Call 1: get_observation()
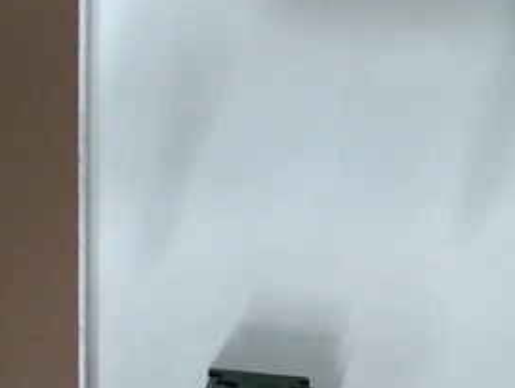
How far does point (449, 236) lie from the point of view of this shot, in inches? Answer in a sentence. That's 9.6 inches.
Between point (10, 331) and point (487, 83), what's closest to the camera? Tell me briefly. Closer: point (487, 83)
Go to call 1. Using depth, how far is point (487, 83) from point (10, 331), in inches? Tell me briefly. Roughly 10.4 inches in a straight line.
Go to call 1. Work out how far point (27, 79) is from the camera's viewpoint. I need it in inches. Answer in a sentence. I'd say 14.0 inches.
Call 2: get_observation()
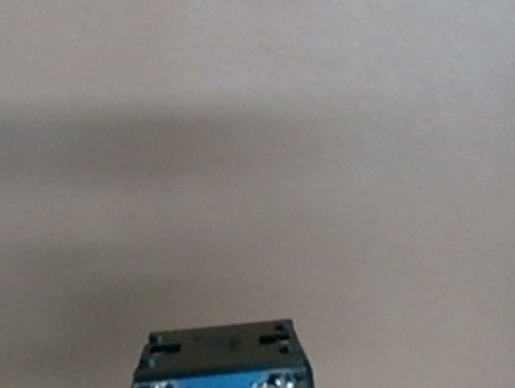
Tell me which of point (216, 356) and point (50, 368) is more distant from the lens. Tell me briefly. Point (50, 368).
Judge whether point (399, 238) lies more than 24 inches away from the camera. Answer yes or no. no
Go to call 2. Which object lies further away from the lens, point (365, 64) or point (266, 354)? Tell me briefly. Farther: point (365, 64)
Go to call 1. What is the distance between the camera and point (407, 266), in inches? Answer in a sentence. It's 9.6 inches away.
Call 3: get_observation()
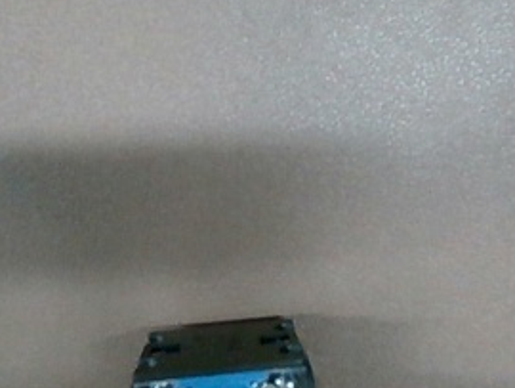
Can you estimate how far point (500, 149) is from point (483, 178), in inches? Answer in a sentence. They're about 0.3 inches apart.
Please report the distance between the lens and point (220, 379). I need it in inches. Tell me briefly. About 5.3 inches.
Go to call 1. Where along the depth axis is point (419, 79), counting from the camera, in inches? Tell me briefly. Roughly 9.2 inches.
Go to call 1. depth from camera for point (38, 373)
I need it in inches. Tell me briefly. Estimated at 14.9 inches.
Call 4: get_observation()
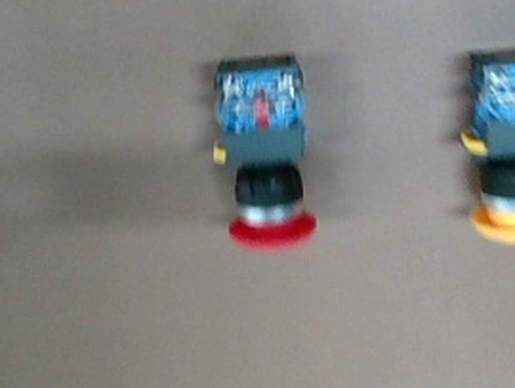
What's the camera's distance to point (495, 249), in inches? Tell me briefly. 13.5 inches from the camera.
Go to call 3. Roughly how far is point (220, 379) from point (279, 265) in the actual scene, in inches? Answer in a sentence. I get 1.5 inches.
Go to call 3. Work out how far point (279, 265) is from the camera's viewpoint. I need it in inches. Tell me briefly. 6.5 inches or so.
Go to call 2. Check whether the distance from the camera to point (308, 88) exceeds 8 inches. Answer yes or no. yes
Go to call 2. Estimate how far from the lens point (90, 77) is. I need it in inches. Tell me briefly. 12.6 inches from the camera.
